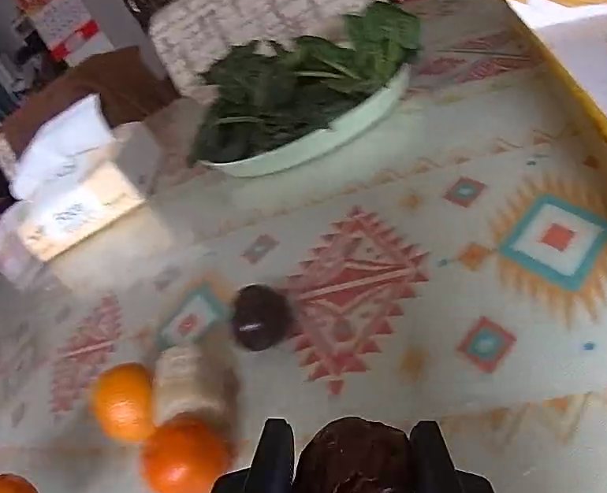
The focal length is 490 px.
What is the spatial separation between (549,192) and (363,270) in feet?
0.302

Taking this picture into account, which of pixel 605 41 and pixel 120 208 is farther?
pixel 120 208

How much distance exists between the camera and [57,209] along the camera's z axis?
402 millimetres

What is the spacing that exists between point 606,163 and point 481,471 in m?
0.127

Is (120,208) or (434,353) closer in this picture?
(434,353)

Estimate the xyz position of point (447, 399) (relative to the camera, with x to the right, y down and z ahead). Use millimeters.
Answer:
(47, 50, 150)

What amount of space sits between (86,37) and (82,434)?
2.689m

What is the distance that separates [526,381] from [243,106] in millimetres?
262

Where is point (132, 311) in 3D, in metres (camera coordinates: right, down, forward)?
(-0.108, 0.039, 0.290)

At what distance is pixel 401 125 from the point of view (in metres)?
0.296

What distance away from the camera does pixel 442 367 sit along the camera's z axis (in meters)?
0.160

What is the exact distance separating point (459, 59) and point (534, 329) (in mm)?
253

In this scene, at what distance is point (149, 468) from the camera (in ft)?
0.507

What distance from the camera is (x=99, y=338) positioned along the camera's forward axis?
29.0cm

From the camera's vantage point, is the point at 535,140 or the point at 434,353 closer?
the point at 434,353

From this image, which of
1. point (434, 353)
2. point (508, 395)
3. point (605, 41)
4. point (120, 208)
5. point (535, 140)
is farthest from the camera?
point (120, 208)

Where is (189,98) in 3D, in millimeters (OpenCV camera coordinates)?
(-154, -201, 621)

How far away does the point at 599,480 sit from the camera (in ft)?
0.345

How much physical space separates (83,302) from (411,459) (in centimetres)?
30.5

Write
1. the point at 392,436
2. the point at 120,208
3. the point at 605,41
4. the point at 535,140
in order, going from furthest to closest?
the point at 120,208
the point at 605,41
the point at 535,140
the point at 392,436

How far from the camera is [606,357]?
13.0 centimetres

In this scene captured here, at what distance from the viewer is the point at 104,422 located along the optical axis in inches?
7.32

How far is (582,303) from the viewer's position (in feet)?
0.488
